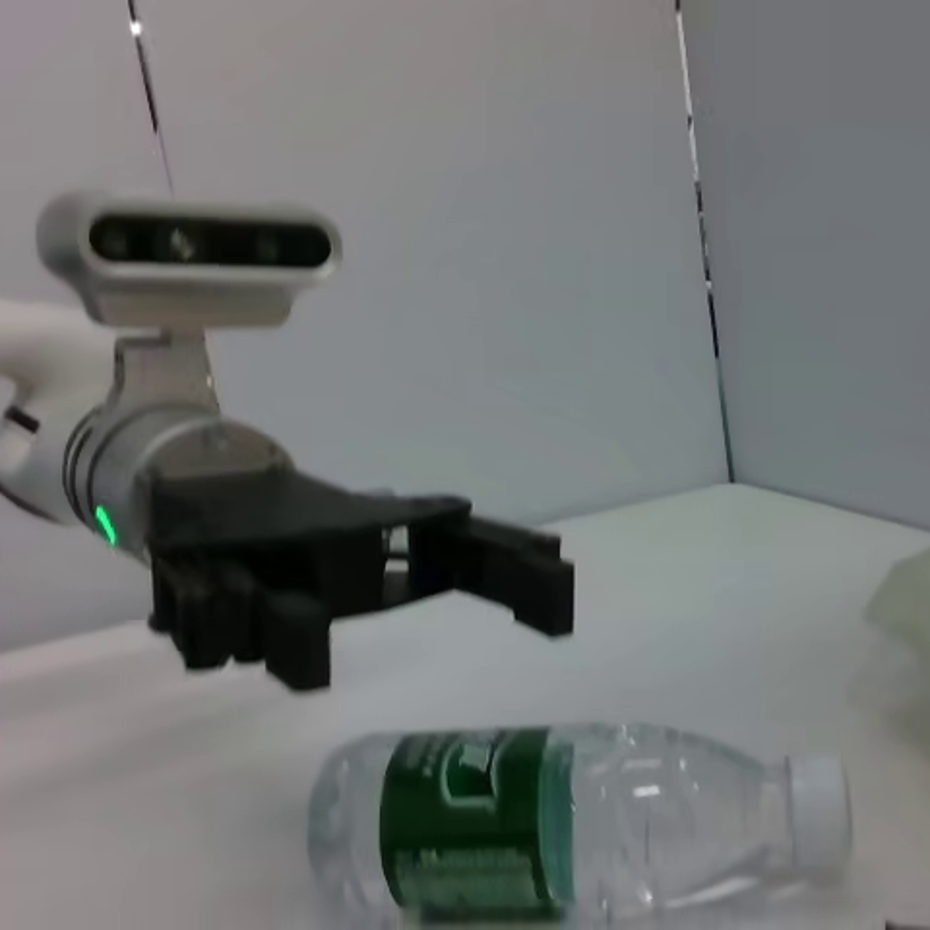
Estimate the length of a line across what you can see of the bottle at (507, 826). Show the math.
Real size ~ 17.6 cm
Endpoints: (308, 830), (849, 820)
Size in the image = sqrt((849 - 308)**2 + (830 - 820)**2) = 541 px
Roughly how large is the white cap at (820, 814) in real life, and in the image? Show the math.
Real size ~ 3.5 cm
Endpoints: (816, 759), (826, 873)
Size in the image = sqrt((826 - 816)**2 + (873 - 759)**2) = 114 px
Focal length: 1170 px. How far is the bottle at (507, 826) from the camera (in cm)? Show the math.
Distance from the camera = focal length * real size / size in the image = 1170 * 17.6 / 541 = 38.1 cm
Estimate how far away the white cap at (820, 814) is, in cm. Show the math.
Distance from the camera = focal length * real size / size in the image = 1170 * 3.5 / 114 = 35.9 cm
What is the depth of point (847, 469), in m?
0.844
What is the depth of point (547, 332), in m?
0.916
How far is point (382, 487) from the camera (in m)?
0.886
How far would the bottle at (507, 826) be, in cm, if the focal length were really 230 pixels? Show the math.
Distance from the camera = focal length * real size / size in the image = 230 * 17.6 / 541 = 7.5 cm
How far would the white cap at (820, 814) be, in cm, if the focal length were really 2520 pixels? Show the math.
Distance from the camera = focal length * real size / size in the image = 2520 * 3.5 / 114 = 77.4 cm
